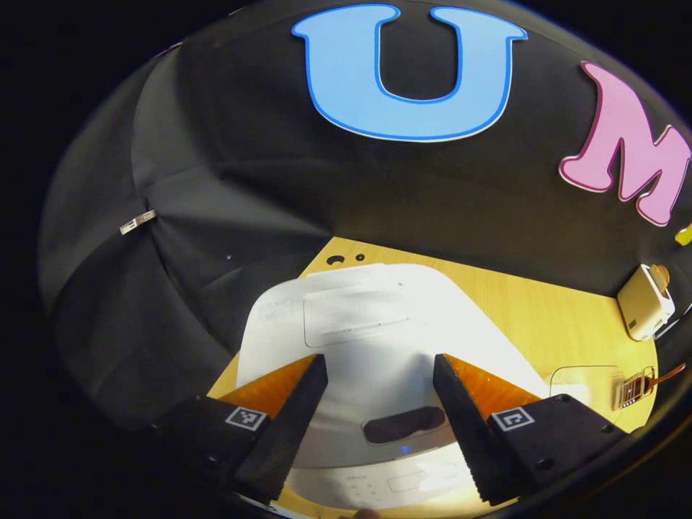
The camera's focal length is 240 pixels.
What is the distance between the camera and point (287, 132)?
Answer:
0.348 meters
Next: point (220, 410) or point (533, 336), which is closer to the camera?
Answer:
Point (220, 410)
If I'm looking through this camera, how far away is point (312, 227)?
Answer:
0.601 meters
Need to know the nearer one: point (242, 258) or point (549, 354).
Answer:
Point (549, 354)
Say whether point (542, 125) is located less than 0.1 meters from the camera that shot this. (Y/N)
Answer:
N
